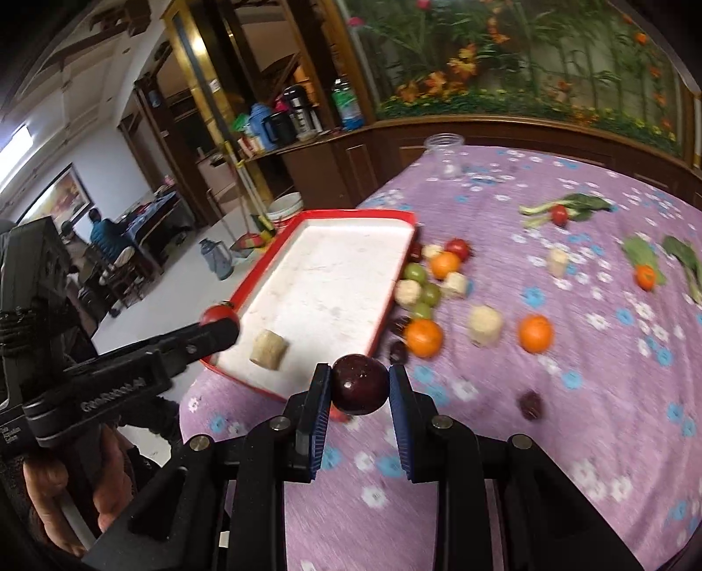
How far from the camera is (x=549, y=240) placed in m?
0.300

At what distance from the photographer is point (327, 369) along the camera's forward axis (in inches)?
4.56

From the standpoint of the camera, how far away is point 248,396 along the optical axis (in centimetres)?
26.6

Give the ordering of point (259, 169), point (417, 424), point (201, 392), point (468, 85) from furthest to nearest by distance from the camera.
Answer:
point (259, 169) > point (468, 85) > point (201, 392) > point (417, 424)

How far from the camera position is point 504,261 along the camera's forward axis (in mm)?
300

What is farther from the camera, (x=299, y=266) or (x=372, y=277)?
(x=299, y=266)

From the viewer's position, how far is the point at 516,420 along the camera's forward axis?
7.04 inches

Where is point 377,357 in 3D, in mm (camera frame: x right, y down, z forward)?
(19, 55, 265)

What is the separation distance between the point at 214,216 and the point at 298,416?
3.937 m

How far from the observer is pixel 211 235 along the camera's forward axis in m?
2.946

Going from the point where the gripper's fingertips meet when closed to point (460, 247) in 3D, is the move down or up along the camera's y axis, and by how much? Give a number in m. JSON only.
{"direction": "up", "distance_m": 0.102}

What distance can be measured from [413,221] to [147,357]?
0.350 metres

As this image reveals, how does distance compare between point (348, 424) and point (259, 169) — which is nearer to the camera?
point (348, 424)

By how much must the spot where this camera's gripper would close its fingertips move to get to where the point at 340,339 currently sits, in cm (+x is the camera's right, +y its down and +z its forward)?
(-2.0, 0.3, 15.9)

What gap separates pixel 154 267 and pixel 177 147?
5.280 feet

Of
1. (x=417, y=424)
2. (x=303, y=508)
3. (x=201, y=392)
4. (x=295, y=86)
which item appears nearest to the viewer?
(x=417, y=424)

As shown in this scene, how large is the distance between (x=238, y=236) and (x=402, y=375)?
282.6cm

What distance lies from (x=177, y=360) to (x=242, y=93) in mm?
2246

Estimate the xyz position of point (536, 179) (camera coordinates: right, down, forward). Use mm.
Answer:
(362, -248, 418)

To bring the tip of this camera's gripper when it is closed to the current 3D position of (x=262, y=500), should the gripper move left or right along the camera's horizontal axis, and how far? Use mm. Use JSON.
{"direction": "left", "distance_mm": 23}

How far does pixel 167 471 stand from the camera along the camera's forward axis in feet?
0.164

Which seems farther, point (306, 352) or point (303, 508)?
point (306, 352)

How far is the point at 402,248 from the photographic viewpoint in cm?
36.4

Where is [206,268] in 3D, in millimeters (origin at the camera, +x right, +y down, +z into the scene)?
(-1480, -332, 2333)

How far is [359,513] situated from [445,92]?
148.9cm

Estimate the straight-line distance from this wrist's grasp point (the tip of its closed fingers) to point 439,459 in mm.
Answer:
67

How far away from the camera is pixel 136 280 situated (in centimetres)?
273.7
